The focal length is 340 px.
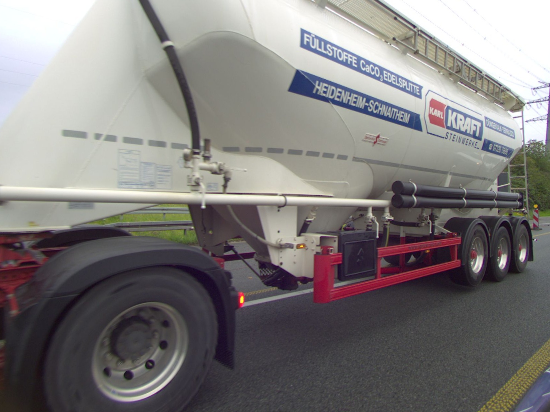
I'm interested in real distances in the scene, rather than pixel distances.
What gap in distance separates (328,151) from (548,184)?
233 feet

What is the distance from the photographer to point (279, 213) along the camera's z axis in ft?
11.3

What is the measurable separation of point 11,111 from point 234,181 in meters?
1.80

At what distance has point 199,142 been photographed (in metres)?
3.29

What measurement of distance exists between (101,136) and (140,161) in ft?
1.15

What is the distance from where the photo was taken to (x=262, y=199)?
10.3 ft

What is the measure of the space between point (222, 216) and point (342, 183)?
6.13 ft

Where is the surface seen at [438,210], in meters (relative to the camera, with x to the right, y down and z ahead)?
(2.51, 0.07, 5.18)

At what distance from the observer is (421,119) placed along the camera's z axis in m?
4.32

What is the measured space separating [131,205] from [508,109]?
7788 mm

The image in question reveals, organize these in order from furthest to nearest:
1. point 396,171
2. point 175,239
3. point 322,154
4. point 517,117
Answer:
point 517,117, point 396,171, point 175,239, point 322,154

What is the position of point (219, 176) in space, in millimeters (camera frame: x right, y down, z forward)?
(-545, -282, 3367)

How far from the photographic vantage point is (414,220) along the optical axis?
5.34 metres

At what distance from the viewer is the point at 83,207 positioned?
8.71 ft

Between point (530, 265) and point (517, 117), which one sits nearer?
point (517, 117)

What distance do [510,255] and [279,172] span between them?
19.3 ft

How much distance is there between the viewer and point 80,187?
249 centimetres

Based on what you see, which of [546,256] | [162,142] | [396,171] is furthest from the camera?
[546,256]

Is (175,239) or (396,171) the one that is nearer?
(175,239)

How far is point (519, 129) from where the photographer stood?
6919 millimetres

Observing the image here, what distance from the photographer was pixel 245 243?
5.33 m

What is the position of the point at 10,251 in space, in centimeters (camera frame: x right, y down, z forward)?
(-198, 33, 261)

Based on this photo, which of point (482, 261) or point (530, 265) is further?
point (530, 265)
